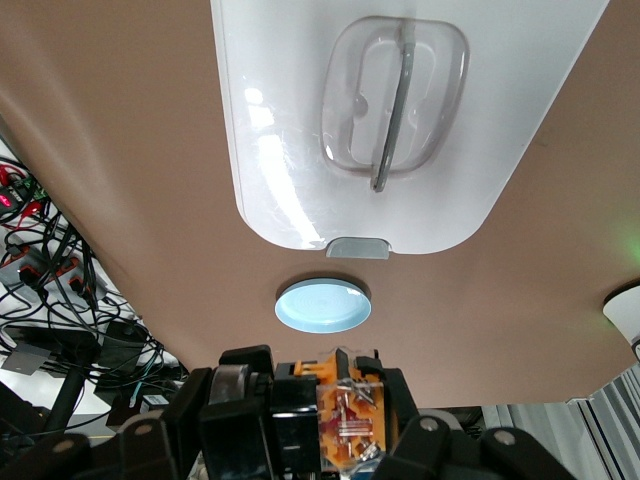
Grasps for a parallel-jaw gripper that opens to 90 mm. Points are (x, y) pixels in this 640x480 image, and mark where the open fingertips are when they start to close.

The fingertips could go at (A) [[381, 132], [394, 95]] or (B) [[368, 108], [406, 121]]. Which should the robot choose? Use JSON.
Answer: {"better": "B", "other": "too_narrow"}

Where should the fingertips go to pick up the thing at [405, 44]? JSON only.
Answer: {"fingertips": [[367, 111], [408, 115]]}

